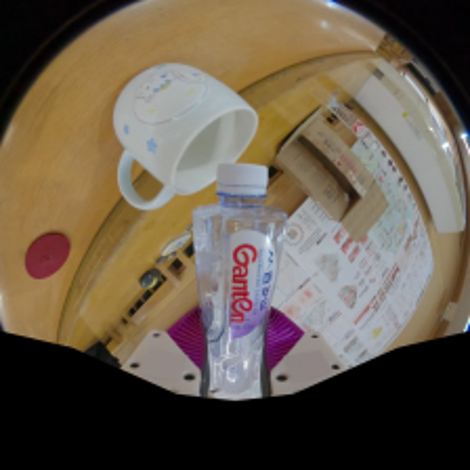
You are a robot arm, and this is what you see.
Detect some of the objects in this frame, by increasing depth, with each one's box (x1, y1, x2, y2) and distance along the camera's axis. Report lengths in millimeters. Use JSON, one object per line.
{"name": "white mug", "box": [113, 63, 258, 210], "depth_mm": 76}
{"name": "brown cardboard box", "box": [277, 107, 388, 241], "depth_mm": 519}
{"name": "printed paper sheet", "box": [273, 126, 434, 367], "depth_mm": 692}

